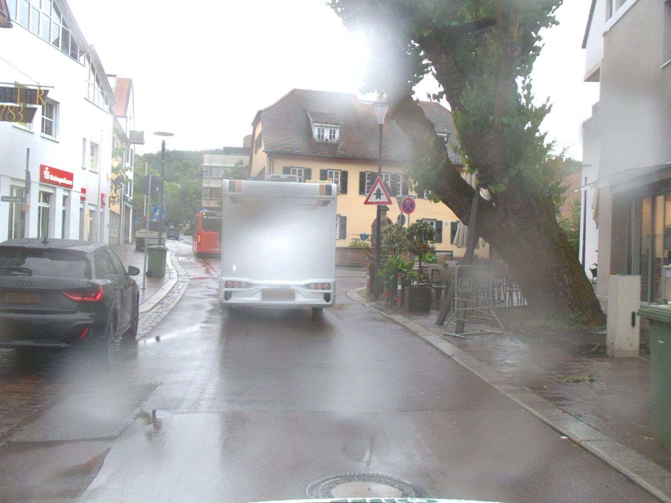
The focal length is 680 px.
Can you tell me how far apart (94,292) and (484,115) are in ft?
20.4

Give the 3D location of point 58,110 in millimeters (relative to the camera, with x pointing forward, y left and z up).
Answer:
(29468, 11948, 5789)

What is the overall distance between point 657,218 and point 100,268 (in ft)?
49.7

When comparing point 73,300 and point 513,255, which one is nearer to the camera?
point 73,300

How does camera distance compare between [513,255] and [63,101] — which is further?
[63,101]

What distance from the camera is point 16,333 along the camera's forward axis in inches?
297

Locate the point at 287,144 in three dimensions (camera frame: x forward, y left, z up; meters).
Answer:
(47.52, 3.36, 7.13)

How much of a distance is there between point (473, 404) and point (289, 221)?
22.3 feet

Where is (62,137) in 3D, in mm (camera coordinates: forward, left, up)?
(29661, 11876, 4730)

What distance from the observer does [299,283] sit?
41.7ft

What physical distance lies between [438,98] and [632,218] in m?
8.89

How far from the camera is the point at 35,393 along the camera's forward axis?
740 centimetres

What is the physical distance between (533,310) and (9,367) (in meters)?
8.28

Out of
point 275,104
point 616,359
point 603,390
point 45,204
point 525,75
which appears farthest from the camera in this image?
point 275,104

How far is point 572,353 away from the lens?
9.47m

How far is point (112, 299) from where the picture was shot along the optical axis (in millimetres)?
7767

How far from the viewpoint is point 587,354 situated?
9.45 meters

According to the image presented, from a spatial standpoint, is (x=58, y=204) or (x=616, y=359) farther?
(x=58, y=204)

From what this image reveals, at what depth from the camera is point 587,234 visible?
32829 millimetres

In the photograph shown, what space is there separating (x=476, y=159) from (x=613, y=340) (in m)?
3.77

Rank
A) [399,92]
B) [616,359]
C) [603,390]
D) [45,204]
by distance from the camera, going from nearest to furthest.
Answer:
[603,390]
[616,359]
[399,92]
[45,204]

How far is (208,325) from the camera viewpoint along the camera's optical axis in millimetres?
12405

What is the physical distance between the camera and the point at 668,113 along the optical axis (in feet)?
47.6
